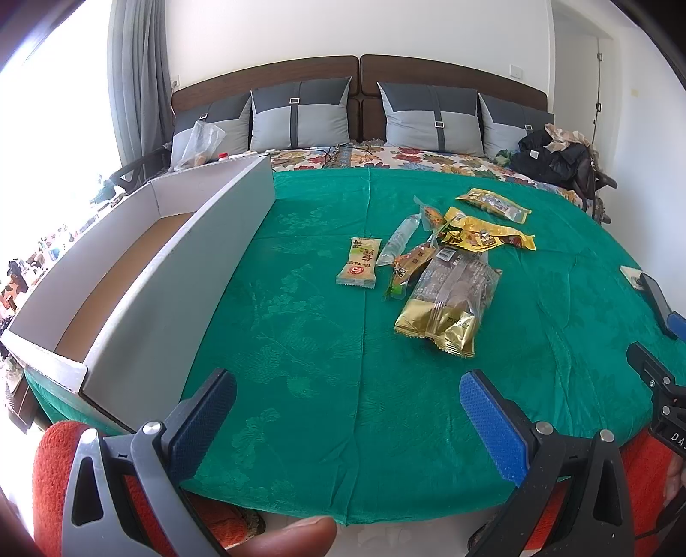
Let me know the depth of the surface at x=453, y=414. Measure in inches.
7.2 inches.
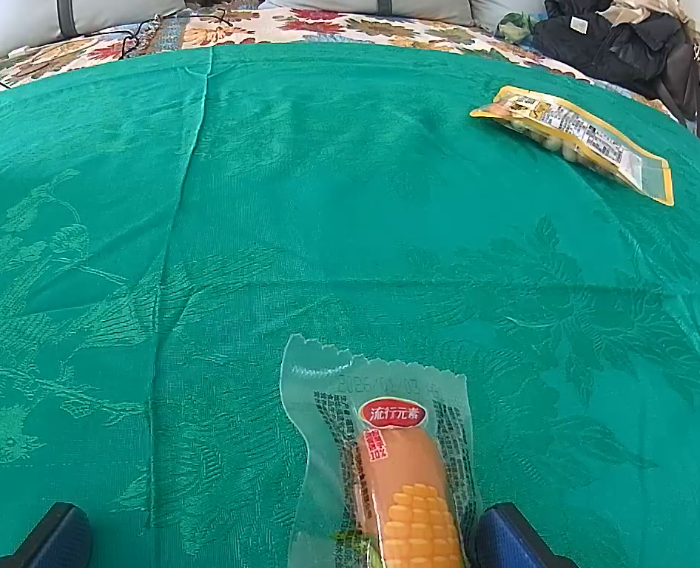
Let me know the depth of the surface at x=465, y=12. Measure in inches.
42.9 inches.
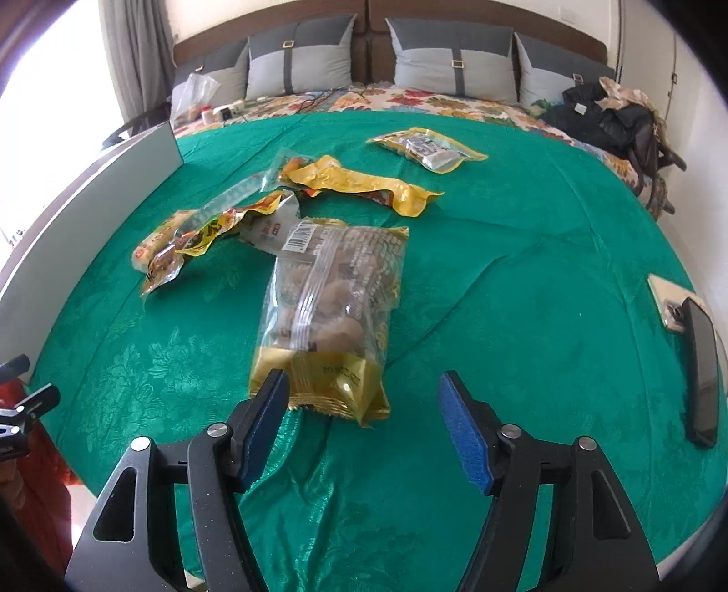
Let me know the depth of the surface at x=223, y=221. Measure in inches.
7.3 inches.
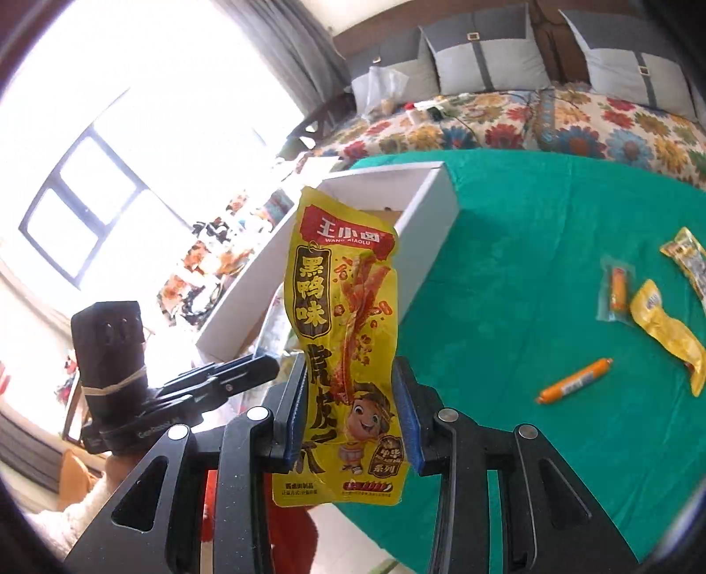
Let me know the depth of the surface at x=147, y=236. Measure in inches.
73.7 inches.
